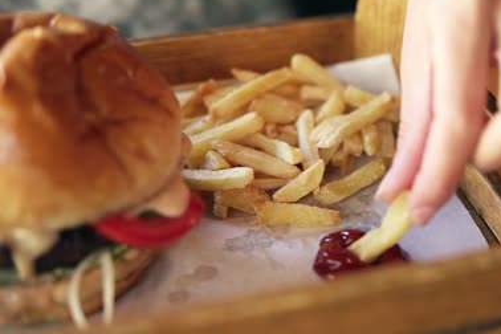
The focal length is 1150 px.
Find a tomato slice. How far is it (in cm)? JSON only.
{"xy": [151, 227], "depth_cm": 51.6}
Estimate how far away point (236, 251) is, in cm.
57.3
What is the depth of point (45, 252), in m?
0.500
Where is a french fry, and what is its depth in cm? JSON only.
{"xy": [256, 159], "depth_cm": 60.3}
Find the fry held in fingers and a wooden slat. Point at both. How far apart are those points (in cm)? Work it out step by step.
Fry held in fingers: at (385, 231), depth ≈ 53.4 cm
Wooden slat: at (248, 49), depth ≈ 70.3 cm
Offset across the image ≈ 12.4 cm
Depth offset = 70.3 - 53.4 = 16.9 cm
Total distance = sqrt(offset across the image^2 + depth offset^2) = sqrt(12.4^2 + 16.9^2) = 21.0 cm
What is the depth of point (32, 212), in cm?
48.0
